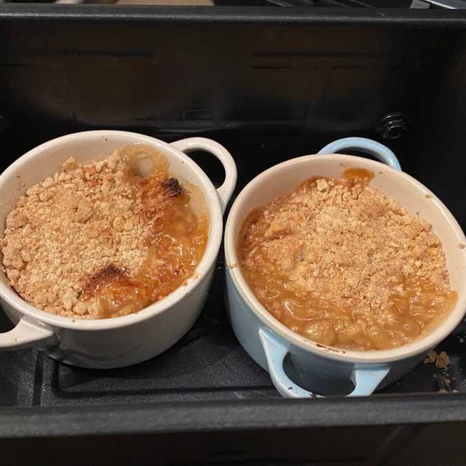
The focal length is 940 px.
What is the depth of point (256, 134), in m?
0.47
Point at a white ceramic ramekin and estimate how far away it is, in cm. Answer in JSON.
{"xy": [88, 333], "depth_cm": 38.4}
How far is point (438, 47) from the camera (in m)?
0.44
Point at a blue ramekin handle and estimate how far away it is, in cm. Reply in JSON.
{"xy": [363, 148], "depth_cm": 45.3}
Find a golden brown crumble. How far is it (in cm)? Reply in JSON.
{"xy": [345, 264], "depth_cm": 41.7}
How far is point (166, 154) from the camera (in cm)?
43.3
